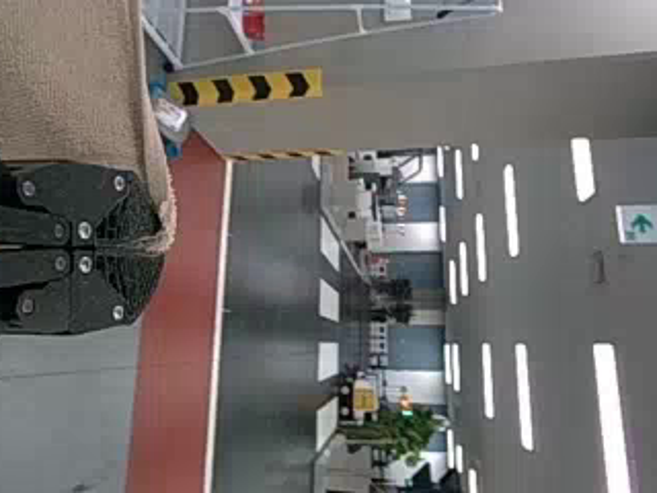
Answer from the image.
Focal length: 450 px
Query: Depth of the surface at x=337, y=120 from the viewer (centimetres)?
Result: Approx. 241.8 cm
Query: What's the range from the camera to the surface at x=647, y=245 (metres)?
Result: Approx. 2.858 m
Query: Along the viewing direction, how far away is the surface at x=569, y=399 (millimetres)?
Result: Approx. 4203 mm
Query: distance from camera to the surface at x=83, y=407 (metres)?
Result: Approx. 1.600 m
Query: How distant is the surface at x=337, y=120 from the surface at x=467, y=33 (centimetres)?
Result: Approx. 75.6 cm
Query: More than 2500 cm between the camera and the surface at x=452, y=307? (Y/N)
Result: N
